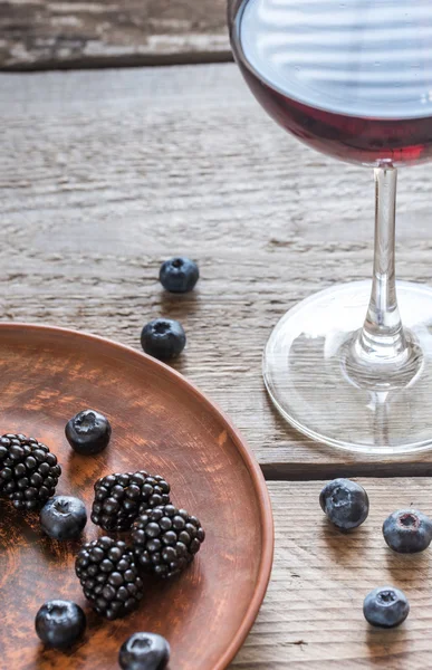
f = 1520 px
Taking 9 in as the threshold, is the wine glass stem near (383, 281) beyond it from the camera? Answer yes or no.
yes
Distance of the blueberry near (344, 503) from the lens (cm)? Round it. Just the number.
47
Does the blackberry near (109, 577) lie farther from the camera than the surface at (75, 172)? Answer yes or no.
no
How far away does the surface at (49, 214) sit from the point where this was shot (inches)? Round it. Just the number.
24
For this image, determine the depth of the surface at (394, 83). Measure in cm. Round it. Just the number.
44
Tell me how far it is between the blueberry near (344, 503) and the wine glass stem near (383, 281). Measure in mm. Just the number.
82
